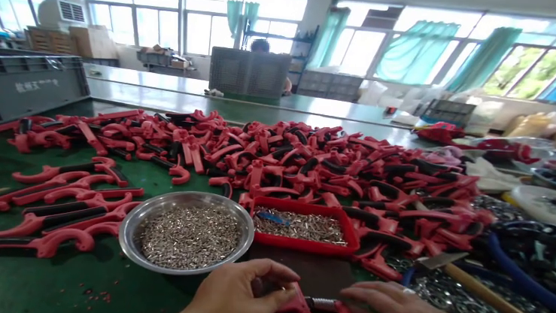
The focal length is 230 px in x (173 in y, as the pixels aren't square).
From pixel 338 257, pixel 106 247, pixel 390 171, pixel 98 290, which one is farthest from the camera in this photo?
pixel 390 171

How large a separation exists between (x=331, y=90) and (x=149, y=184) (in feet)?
18.697

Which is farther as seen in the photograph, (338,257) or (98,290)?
(338,257)

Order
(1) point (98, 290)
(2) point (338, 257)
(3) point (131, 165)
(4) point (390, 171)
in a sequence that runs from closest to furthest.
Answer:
(1) point (98, 290) → (2) point (338, 257) → (3) point (131, 165) → (4) point (390, 171)

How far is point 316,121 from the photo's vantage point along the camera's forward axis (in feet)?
19.051

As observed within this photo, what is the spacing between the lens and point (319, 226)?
0.428m

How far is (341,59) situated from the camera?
5.787m

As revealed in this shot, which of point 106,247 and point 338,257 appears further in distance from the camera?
point 338,257

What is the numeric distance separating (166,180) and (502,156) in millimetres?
1344

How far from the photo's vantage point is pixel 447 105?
5.676 metres

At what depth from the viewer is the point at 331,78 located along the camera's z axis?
551.4cm

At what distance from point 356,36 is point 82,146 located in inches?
247.03

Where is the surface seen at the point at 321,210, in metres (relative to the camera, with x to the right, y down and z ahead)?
(0.080, 0.137, 0.452)

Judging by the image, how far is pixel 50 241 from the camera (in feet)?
0.824

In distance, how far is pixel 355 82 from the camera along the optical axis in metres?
5.856

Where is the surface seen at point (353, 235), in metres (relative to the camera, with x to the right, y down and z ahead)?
(0.119, 0.170, 0.388)

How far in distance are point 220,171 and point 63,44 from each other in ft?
22.762

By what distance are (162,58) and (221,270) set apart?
6770 mm

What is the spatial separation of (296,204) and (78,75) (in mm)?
1157

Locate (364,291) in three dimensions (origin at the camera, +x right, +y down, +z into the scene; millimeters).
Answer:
(90, 189, 250)

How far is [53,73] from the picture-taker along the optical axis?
2.480ft

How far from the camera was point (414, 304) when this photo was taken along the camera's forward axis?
0.763ft
